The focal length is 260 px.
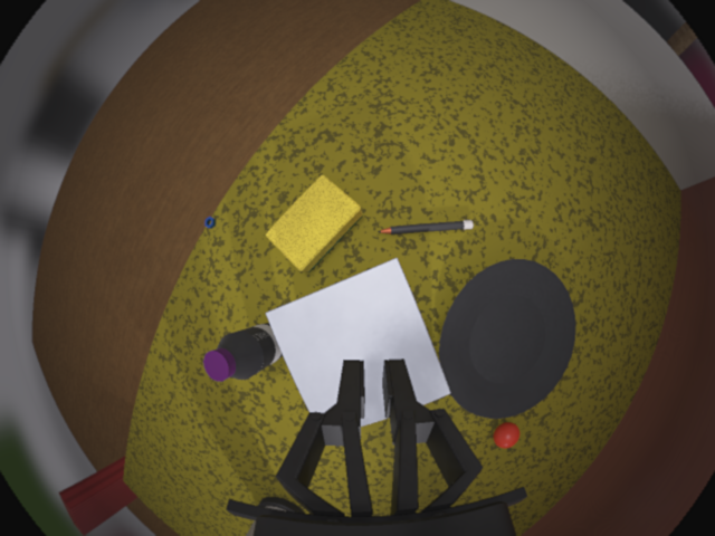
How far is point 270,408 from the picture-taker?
317 millimetres

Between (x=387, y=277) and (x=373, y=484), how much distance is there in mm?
332

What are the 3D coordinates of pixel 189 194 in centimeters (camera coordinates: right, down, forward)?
(-109.6, -47.7, 137.0)

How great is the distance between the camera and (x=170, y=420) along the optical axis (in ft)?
1.09

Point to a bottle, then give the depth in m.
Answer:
(242, 353), 0.222 m

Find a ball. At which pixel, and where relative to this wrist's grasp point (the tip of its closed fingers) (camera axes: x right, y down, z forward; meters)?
(506, 434), offset (0.191, 0.163, 0.107)

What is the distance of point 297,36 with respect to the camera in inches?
55.76

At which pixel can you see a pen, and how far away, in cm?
[428, 227], 30.5 cm

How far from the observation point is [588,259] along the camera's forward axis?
0.944 feet

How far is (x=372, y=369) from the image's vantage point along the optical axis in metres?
0.22

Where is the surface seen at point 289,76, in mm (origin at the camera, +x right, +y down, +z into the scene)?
(-466, -1321, 1374)

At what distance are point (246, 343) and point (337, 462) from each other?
24.0 cm

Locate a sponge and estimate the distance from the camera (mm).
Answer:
(314, 223), 293 mm

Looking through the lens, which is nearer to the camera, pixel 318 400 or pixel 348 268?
pixel 318 400

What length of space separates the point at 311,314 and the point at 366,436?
213 millimetres

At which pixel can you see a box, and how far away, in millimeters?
(358, 331), 221 millimeters

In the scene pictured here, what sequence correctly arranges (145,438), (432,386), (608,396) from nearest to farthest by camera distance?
(432,386)
(608,396)
(145,438)

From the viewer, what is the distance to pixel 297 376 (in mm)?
223

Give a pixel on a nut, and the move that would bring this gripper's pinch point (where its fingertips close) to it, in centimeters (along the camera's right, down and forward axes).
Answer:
[208, 222], offset (-23.9, -13.1, 20.0)

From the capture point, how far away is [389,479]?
0.29 m

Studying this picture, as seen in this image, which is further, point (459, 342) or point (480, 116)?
point (480, 116)

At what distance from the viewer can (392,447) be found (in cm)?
29.7

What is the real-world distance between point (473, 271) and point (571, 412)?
0.32 meters
